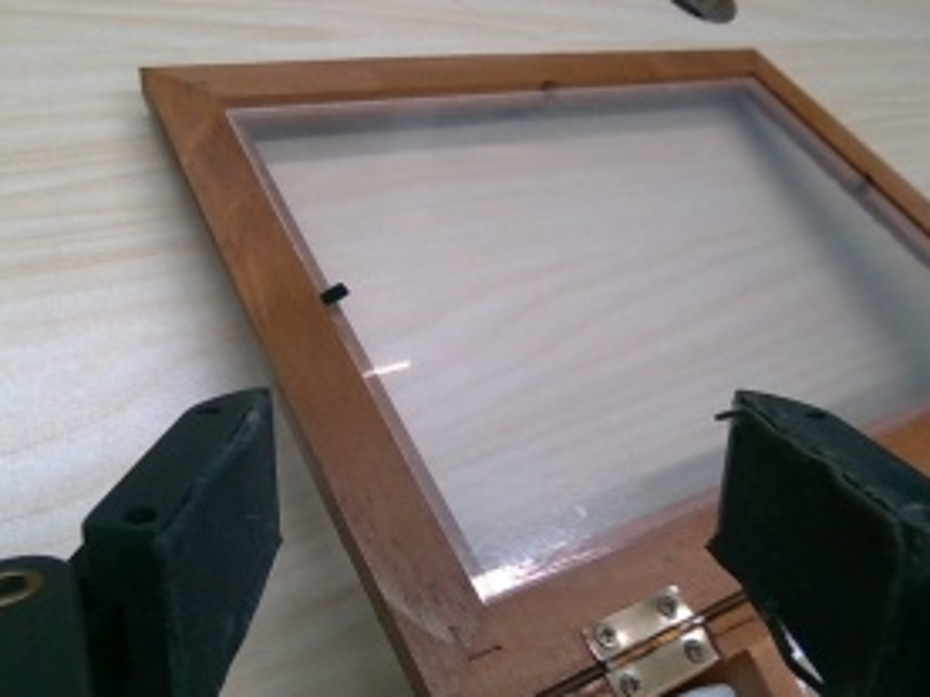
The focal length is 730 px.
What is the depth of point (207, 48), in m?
0.24
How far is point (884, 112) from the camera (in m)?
0.37
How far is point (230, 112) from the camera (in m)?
0.21
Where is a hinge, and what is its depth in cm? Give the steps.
Location: (652, 648)
Edge pixels: (632, 608), (674, 688)
Apparent size = sqrt((674 - 632)^2 + (688 - 608)^2) = 90 px
Actual size ≈ 1.6 cm
Depth = focal length * actual size / apparent size = 730 * 1.6 / 90 = 13.0 cm
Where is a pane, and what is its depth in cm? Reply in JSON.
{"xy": [611, 254], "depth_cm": 25.4}
